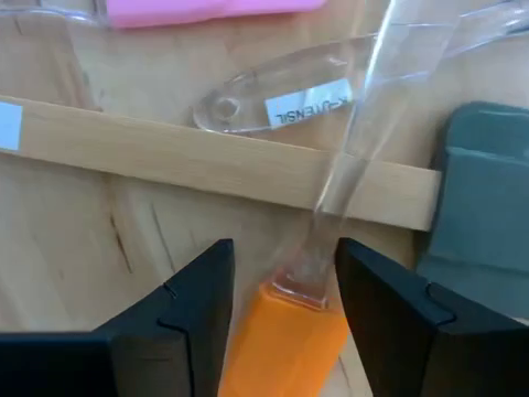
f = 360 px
depth of the orange scraper at (287, 344)
I need it in cm. Roughly is fine. Return JSON.
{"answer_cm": 10}
